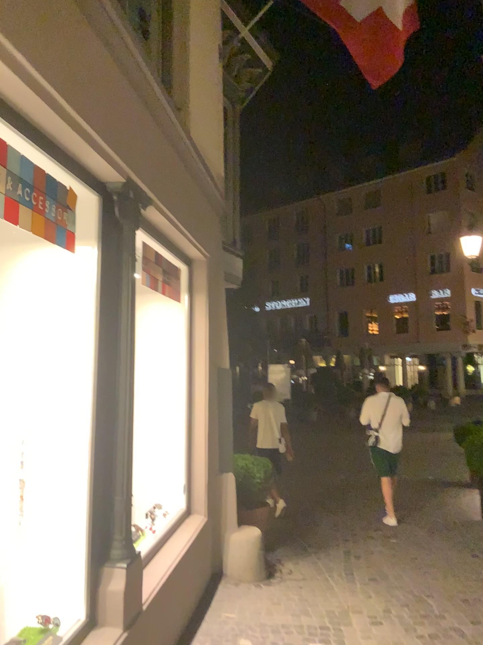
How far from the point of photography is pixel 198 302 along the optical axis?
16.2 ft

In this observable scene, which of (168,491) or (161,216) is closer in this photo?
(161,216)

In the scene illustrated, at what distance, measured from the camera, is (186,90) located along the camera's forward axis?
4.25 metres

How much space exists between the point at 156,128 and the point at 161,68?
99 cm

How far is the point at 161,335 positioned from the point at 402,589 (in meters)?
2.91

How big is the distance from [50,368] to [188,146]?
210 cm

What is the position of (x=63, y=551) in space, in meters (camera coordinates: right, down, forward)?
(-0.89, 1.18, 2.68)

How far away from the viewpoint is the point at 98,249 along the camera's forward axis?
9.06 ft

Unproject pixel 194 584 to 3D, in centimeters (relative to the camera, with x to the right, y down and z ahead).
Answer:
(-36, 205, 410)

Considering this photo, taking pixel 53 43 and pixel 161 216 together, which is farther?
pixel 161 216

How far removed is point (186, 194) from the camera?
4078 millimetres

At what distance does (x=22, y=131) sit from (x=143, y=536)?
256cm

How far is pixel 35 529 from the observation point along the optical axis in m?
2.70

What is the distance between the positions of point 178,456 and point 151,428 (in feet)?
1.15

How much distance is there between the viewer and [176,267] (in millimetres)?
4609

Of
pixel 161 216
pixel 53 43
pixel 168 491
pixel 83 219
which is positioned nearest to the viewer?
pixel 53 43

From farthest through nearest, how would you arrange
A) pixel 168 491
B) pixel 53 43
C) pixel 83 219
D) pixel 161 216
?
pixel 168 491 > pixel 161 216 > pixel 83 219 > pixel 53 43

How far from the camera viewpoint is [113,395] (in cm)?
286

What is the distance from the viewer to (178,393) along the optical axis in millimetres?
4750

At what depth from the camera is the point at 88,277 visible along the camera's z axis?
2.80 meters

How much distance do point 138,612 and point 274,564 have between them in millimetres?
2378

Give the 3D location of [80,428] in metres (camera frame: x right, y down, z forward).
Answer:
(-0.81, 0.57, 2.72)

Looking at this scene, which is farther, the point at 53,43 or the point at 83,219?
the point at 83,219
